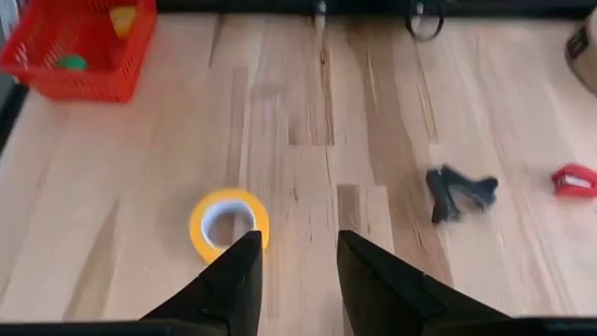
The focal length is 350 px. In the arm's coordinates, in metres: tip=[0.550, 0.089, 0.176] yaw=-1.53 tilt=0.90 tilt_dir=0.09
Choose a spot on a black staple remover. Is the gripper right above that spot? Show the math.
Black staple remover: at (442, 192)
Going straight down, the gripper lands at: (297, 328)
Gap right in the image ≈ 0.122 m
Gap up in the image ≈ 0.102 m
Image right, in the arm's axes = (cos(yaw), sin(yaw)) = (cos(-1.53), sin(-1.53)) = (0.041, -0.999)
Image up, in the arm's axes = (-sin(yaw), cos(yaw)) = (0.999, 0.041)
Move = gap right * image right + gap up * image up = 0.122 * (0.041, -0.999) + 0.102 * (0.999, 0.041) = (0.107, -0.118) m
New position = tip + move = (0.550, 0.089) + (0.107, -0.118) = (0.657, -0.029) m
Length of the move = sqrt(0.107^2 + (-0.118)^2) = 0.159 m
Lined up (within 0.02 m)? 0.159 >= 0.02, so no
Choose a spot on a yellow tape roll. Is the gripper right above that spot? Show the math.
Yellow tape roll: at (229, 223)
Going straight down, the gripper lands at: (297, 328)
Gap right in the image ≈ -0.056 m
Gap up in the image ≈ 0.083 m
Image right, in the arm's axes = (cos(yaw), sin(yaw)) = (cos(-1.53), sin(-1.53)) = (0.041, -0.999)
Image up, in the arm's axes = (-sin(yaw), cos(yaw)) = (0.999, 0.041)
Move = gap right * image right + gap up * image up = -0.056 * (0.041, -0.999) + 0.083 * (0.999, 0.041) = (0.081, 0.059) m
New position = tip + move = (0.550, 0.089) + (0.081, 0.059) = (0.631, 0.148) m
Length of the move = sqrt(0.081^2 + 0.059^2) = 0.100 m
Lined up (within 0.02 m)? 0.100 >= 0.02, so no
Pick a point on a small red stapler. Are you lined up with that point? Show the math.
Small red stapler: at (579, 181)
Going straight down, the gripper lands at: (297, 328)
Gap right in the image ≈ 0.246 m
Gap up in the image ≈ 0.115 m
Image right, in the arm's axes = (cos(yaw), sin(yaw)) = (cos(-1.53), sin(-1.53)) = (0.041, -0.999)
Image up, in the arm's axes = (-sin(yaw), cos(yaw)) = (0.999, 0.041)
Move = gap right * image right + gap up * image up = 0.246 * (0.041, -0.999) + 0.115 * (0.999, 0.041) = (0.125, -0.241) m
New position = tip + move = (0.550, 0.089) + (0.125, -0.241) = (0.675, -0.152) m
Length of the move = sqrt(0.125^2 + (-0.241)^2) = 0.271 m
Lined up (within 0.02 m)? 0.271 >= 0.02, so no
